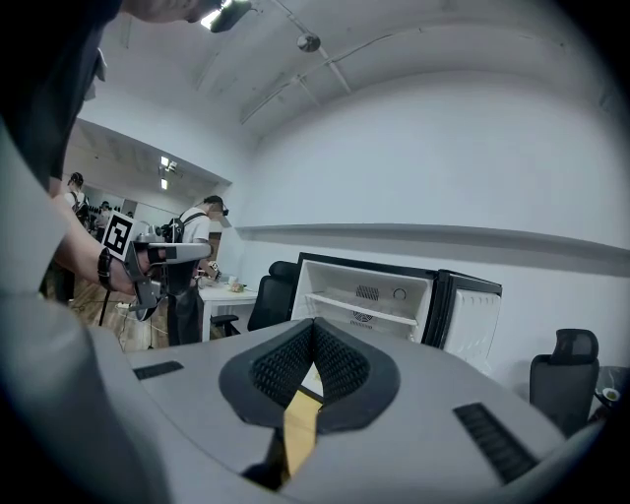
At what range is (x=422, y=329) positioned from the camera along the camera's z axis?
0.892 feet

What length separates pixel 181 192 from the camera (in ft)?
9.278

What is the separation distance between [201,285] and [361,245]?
56.65 inches

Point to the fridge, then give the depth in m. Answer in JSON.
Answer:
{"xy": [325, 289], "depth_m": 0.621}

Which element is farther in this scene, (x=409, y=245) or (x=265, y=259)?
(x=265, y=259)

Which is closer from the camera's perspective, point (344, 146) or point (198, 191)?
point (344, 146)

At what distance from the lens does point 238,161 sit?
2.026 metres

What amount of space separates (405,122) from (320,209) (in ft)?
3.130

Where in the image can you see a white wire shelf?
(391,316)

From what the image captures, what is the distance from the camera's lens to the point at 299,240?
1.346 meters

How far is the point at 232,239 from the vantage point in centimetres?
194.6

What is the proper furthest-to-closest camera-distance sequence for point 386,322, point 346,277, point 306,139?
1. point 306,139
2. point 346,277
3. point 386,322

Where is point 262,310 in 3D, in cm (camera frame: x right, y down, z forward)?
(-49.2, 57.2, 127.1)

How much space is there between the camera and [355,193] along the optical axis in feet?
3.186

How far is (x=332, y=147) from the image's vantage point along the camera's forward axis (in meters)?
1.187

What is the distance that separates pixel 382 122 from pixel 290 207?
107.9 cm

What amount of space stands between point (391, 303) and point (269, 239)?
1.410m

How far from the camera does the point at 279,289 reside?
127.7 centimetres

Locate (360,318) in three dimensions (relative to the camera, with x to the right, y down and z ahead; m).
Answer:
(0.179, 0.278, 0.546)
